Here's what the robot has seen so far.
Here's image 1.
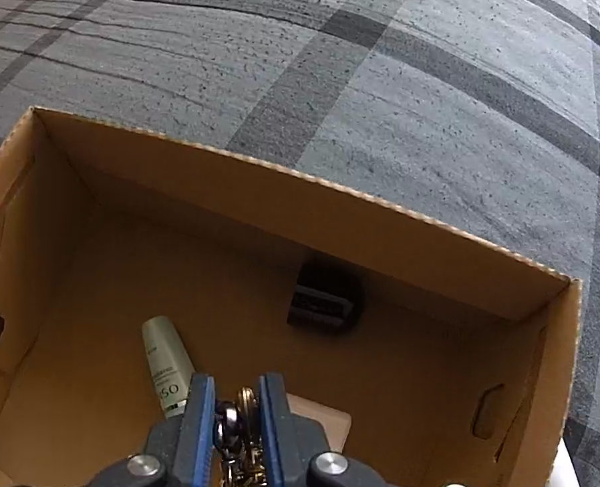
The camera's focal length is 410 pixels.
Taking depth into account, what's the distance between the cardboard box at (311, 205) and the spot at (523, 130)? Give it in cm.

Somewhere around 29.4 cm.

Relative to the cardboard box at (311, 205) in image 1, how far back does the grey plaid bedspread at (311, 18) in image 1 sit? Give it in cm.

That's about 20.7 cm.

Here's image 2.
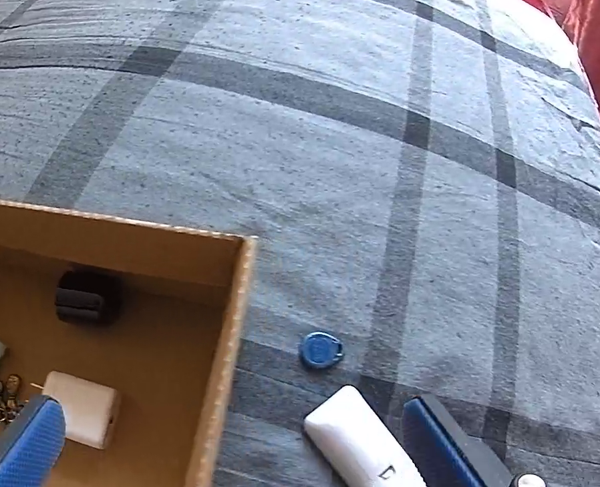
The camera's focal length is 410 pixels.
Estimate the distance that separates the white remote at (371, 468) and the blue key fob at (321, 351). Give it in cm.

Close to 9.4 cm.

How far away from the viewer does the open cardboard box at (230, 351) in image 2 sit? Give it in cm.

Its depth is about 17.3 cm.

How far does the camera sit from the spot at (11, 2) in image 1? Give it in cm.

40.8 cm, roughly.

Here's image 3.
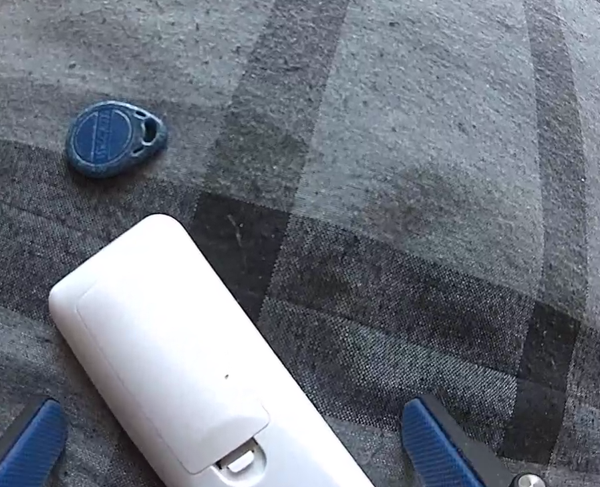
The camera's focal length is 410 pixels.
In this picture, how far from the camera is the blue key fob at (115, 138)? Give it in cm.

The blue key fob at (115, 138) sits about 11.7 cm away.

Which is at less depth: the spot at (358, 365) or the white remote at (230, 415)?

I'd say the white remote at (230, 415).

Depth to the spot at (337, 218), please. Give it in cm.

Roughly 12.3 cm.

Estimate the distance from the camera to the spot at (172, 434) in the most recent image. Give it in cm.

Roughly 9.1 cm from the viewpoint.

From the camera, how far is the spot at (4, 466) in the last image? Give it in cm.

The spot at (4, 466) in the last image sits about 6.1 cm away.

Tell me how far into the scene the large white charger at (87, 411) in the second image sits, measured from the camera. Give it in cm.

That's 22.0 cm.

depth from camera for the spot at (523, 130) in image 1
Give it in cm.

It's roughly 35.4 cm from the lens.

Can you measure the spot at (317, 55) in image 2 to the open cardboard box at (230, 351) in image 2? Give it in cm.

About 41.2 cm apart.

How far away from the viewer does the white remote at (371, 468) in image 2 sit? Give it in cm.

Close to 25.0 cm.

